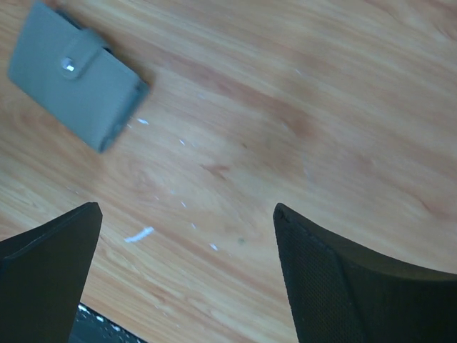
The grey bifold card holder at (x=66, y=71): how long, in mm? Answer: My estimate is 109 mm.
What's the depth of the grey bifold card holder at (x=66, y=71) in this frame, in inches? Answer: It's about 9 in away.
